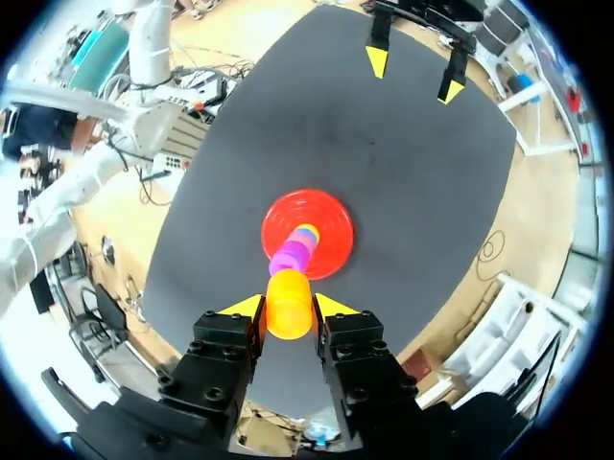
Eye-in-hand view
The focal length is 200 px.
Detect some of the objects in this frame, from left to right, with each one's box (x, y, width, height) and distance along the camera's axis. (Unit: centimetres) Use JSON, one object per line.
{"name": "white power strip", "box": [153, 153, 38, 19], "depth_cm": 50.1}
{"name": "white power strip", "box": [154, 85, 47, 22], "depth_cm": 40.8}
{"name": "red plate", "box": [261, 189, 92, 92], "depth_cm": 35.6}
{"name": "brown cardboard box", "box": [402, 347, 40, 48], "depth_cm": 98.6}

